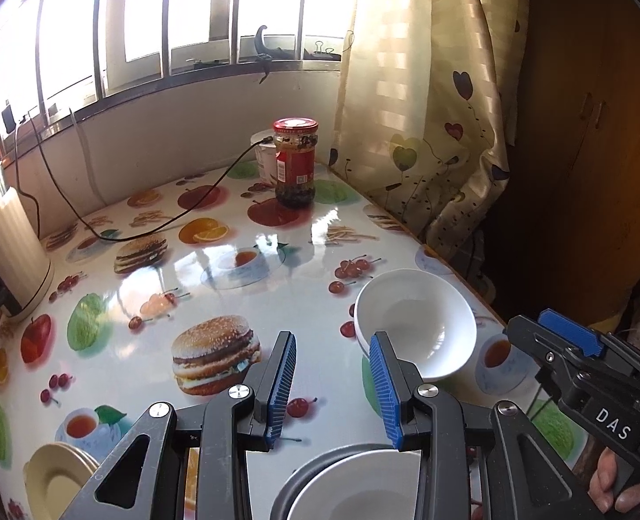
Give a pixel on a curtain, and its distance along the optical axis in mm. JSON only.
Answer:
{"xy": [425, 108], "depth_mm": 419}

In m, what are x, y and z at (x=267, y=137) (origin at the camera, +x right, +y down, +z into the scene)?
(-0.092, -0.214, 0.433)

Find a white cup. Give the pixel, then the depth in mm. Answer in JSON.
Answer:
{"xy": [264, 156], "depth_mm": 432}

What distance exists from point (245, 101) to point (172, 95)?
15.3cm

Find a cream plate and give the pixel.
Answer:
[55,477]

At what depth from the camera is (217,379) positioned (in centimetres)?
22.0

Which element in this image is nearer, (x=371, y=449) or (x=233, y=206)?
(x=371, y=449)

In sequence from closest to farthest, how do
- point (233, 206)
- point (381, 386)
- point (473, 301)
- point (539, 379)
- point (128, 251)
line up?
point (381, 386), point (539, 379), point (473, 301), point (128, 251), point (233, 206)

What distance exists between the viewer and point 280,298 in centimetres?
29.4

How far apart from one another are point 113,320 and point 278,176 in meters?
0.310

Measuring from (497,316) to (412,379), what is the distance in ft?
0.928

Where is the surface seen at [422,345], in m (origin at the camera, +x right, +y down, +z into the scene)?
(0.098, 0.081, 0.238)

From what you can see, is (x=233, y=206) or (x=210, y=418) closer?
(x=210, y=418)

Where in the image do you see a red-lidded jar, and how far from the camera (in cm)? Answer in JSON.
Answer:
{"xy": [295, 165], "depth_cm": 37.6}

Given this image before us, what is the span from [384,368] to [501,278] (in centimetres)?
98.4

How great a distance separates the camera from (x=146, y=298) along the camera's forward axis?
11.00 inches

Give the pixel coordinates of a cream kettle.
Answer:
[13, 249]

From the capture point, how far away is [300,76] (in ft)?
1.603

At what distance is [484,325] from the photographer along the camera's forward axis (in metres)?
0.271

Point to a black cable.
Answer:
(157,229)

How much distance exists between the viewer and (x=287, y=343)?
0.361 ft

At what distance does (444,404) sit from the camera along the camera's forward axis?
2.55 inches

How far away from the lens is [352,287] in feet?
1.017
